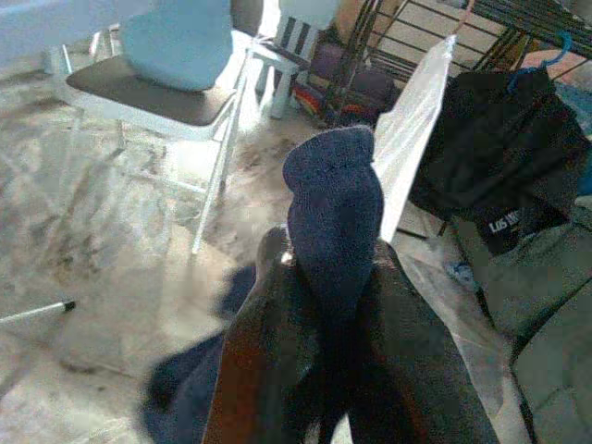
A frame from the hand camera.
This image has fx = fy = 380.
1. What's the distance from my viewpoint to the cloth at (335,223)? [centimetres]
approx. 6 centimetres
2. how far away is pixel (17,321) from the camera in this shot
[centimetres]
approx. 80 centimetres
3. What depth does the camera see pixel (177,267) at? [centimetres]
approx. 103 centimetres
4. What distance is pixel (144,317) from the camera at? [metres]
approx. 0.90 metres
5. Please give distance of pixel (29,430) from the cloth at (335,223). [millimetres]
approx. 882 millimetres
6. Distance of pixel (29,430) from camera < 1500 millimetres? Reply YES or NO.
YES
